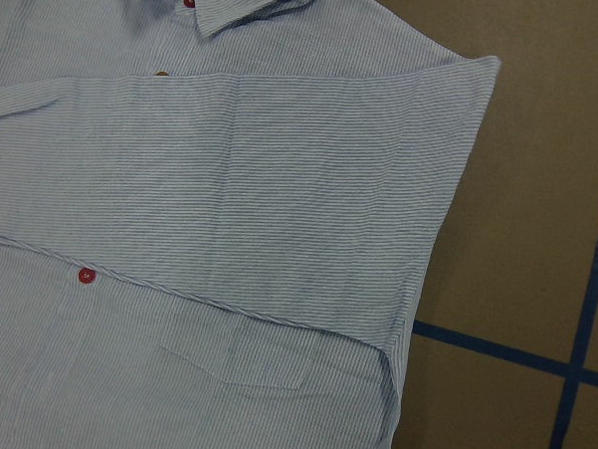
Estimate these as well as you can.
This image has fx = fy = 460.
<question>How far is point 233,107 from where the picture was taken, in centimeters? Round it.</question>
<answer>The camera is 37 cm from point 233,107.</answer>
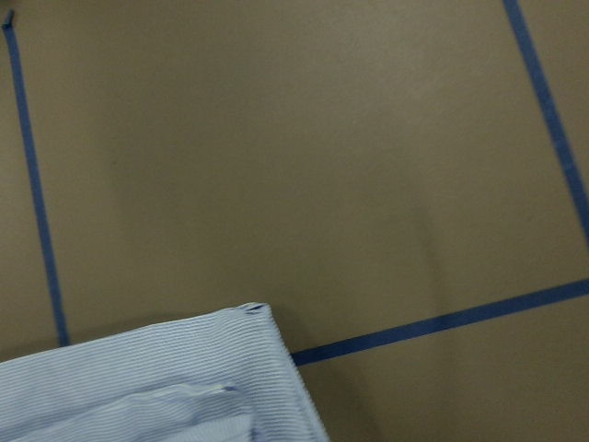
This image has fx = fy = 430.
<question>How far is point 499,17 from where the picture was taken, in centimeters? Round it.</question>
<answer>The camera is 31 cm from point 499,17.</answer>
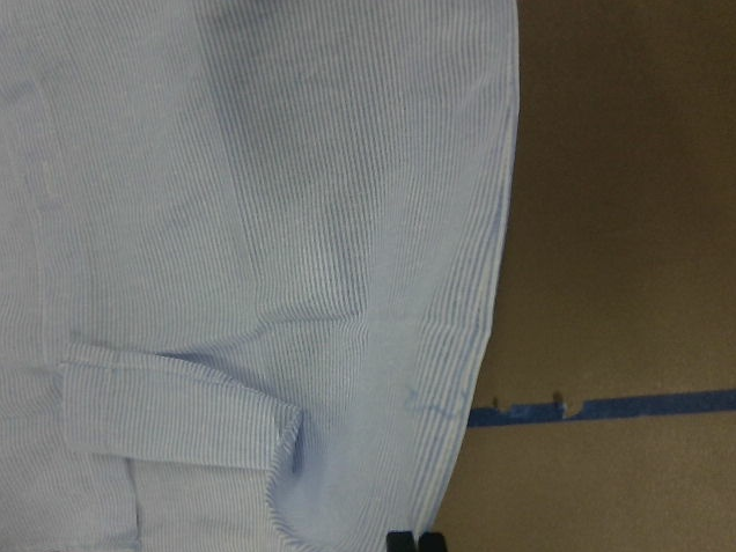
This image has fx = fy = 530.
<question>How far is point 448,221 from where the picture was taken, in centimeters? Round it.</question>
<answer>The camera is 21 cm from point 448,221.</answer>
